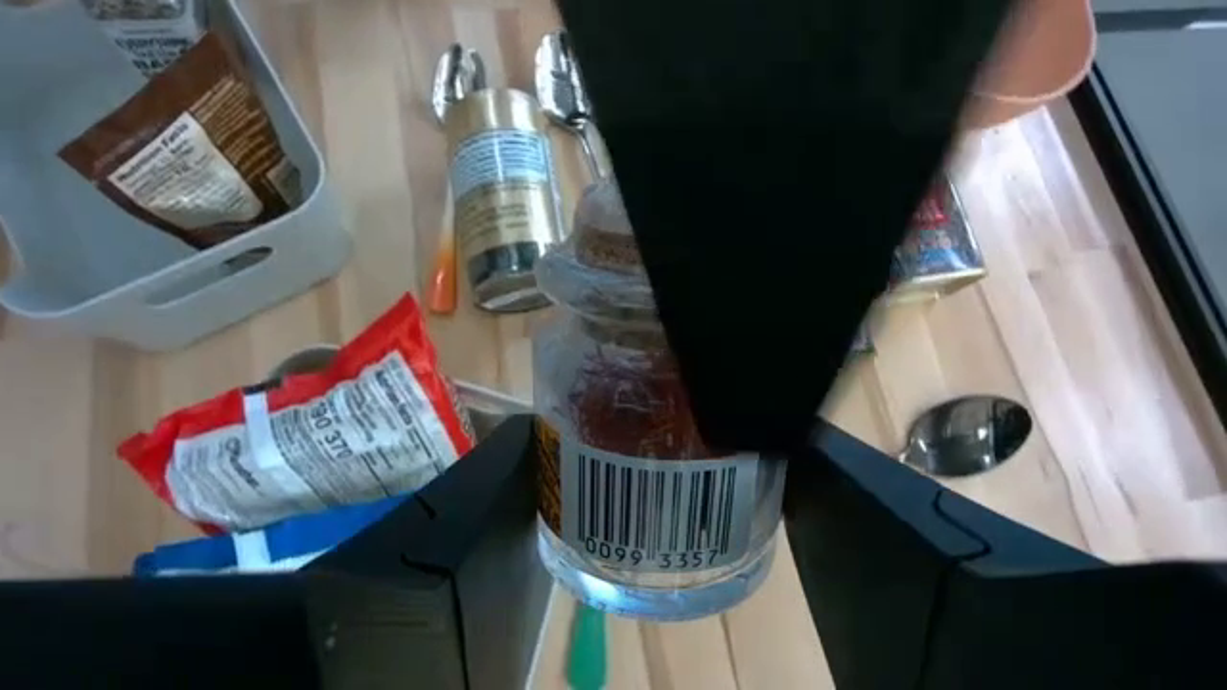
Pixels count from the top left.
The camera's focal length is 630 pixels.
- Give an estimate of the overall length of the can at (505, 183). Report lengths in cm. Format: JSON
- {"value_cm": 12.4}
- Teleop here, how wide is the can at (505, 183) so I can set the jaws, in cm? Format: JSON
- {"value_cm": 5.5}
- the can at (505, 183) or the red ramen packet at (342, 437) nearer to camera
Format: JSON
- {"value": "red ramen packet"}
